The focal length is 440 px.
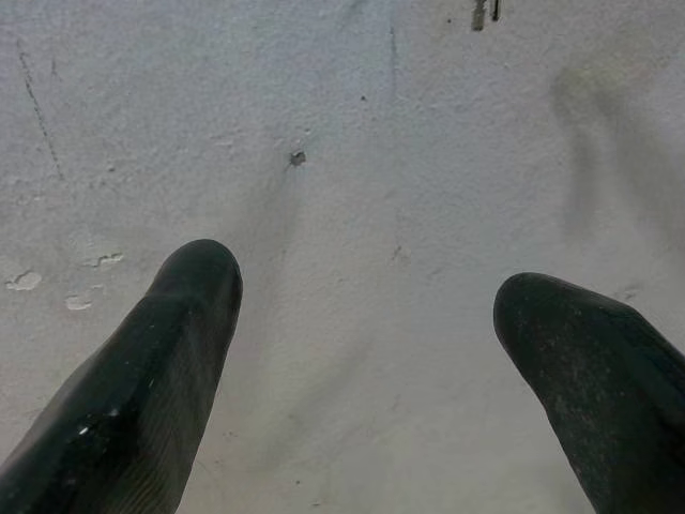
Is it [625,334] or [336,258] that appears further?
[336,258]

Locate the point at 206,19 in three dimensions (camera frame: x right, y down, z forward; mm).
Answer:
(-51, -87, 160)

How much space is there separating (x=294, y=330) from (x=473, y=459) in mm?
215

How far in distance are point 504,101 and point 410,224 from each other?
2.88 inches

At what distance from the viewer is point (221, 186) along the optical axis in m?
0.20

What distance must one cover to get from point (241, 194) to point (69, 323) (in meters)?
0.11

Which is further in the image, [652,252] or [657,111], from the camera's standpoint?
[652,252]

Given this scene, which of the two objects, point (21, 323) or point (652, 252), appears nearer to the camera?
point (21, 323)

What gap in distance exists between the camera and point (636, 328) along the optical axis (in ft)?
0.23

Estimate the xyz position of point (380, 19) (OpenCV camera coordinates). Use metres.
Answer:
(0.014, -0.094, 0.173)

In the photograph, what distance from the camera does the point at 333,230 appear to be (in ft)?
0.72

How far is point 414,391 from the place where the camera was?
299 mm

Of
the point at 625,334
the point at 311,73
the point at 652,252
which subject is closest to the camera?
the point at 625,334

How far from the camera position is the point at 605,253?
0.26 meters

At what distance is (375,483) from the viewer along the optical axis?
0.35 metres

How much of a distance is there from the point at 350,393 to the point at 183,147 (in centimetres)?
18.7

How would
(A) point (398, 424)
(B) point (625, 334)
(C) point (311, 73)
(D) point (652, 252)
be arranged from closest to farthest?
(B) point (625, 334), (C) point (311, 73), (D) point (652, 252), (A) point (398, 424)

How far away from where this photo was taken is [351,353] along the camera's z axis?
0.884ft

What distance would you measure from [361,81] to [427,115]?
0.114ft

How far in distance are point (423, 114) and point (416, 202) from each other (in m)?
0.04

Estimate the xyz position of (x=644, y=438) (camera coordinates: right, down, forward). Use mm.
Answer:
(43, 26, 61)

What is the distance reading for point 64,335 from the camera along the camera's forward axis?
0.724 feet

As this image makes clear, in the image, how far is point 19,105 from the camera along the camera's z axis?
16.2 centimetres
